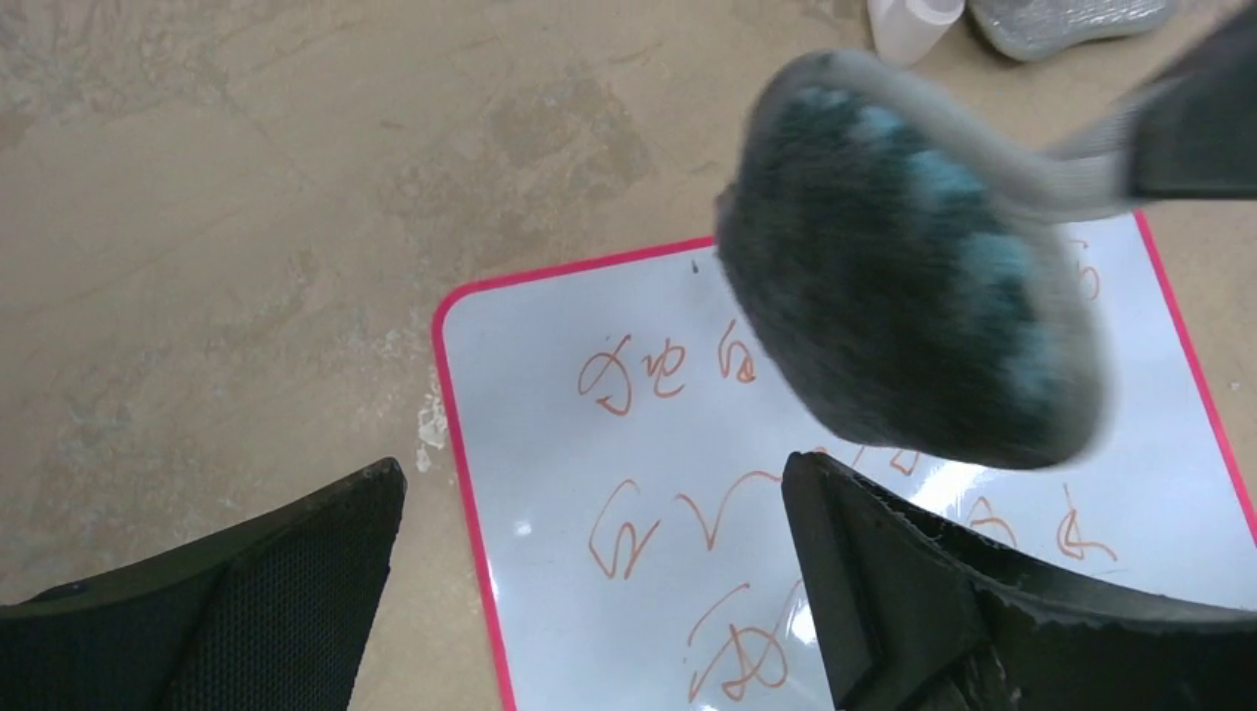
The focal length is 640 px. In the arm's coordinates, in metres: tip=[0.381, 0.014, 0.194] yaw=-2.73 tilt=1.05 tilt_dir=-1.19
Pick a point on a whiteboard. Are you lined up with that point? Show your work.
Whiteboard: pixel (630, 421)
Going straight down, the gripper lands at: (599, 480)
Offset right in the image ≈ 0.015 m
Offset up in the image ≈ 0.030 m
Image right, in the arm's axes = (cos(yaw), sin(yaw)) = (cos(-2.73), sin(-2.73)) = (-0.916, -0.400)
Image up, in the arm's axes = (-sin(yaw), cos(yaw)) = (0.400, -0.916)
Move = offset right × image right + offset up × image up = 0.015 × (-0.916, -0.400) + 0.030 × (0.400, -0.916) = (-0.002, -0.033) m
Goal = tip + move = (0.381, 0.014) + (-0.002, -0.033) = (0.379, -0.019) m
Length of the move = √((-0.002)² + (-0.033)²) = 0.033 m
Lined up (within 0.02 m)? 0.033 ≥ 0.02, so no
